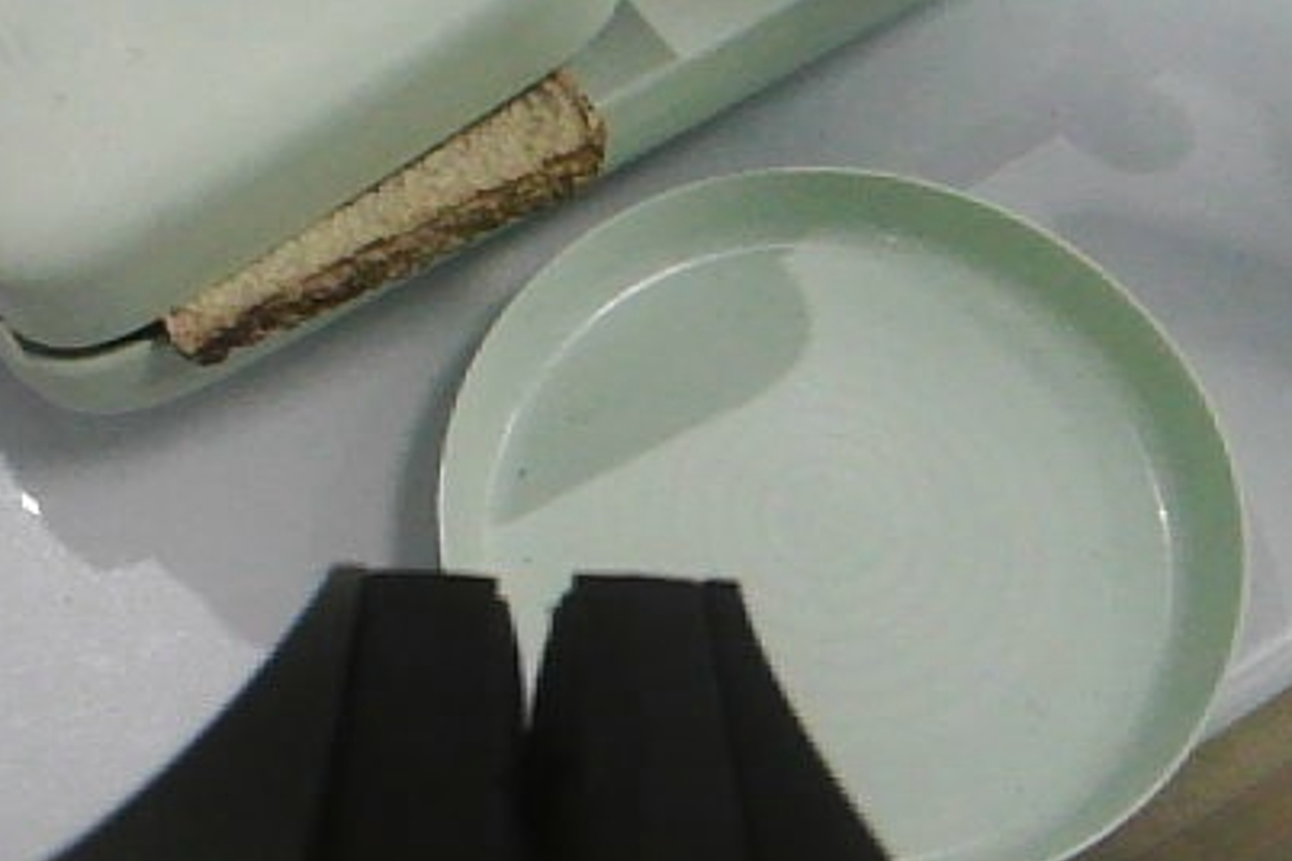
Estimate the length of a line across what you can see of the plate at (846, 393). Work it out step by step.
True size ≈ 18.2 cm
Edge pixels: (526, 289), (1210, 699)
Size in the image = √((1210 - 526)² + (699 - 289)²) = 797 px
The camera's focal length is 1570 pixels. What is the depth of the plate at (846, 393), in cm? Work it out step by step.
Distance = focal length × true size / size in the image = 1570 × 18.2 / 797 = 35.9 cm
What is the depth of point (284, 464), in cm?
40.1
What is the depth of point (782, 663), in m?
0.363
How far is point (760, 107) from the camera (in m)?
0.449
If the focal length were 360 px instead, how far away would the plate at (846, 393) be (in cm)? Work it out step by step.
Distance = focal length × true size / size in the image = 360 × 18.2 / 797 = 8.2 cm
